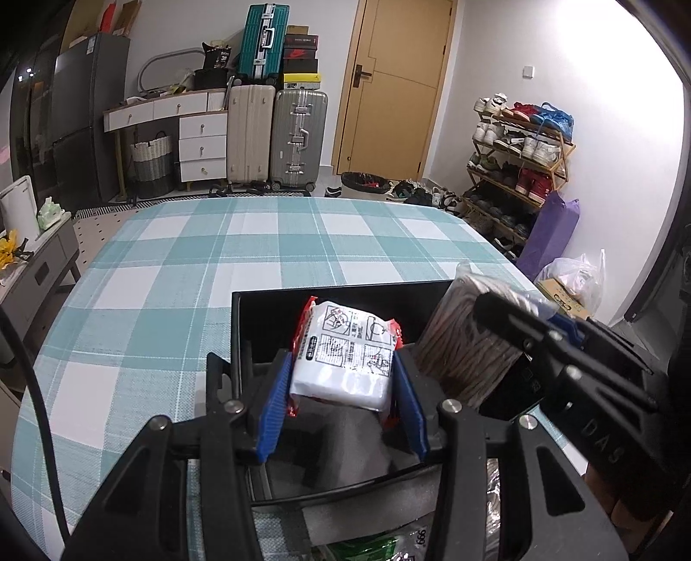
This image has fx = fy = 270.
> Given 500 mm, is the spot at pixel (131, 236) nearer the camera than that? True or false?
true
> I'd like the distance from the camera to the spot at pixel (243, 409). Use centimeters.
7 cm
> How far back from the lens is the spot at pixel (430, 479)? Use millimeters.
138 mm
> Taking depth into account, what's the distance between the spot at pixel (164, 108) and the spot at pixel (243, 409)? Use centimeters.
196 cm
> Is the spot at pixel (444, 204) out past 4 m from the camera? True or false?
false
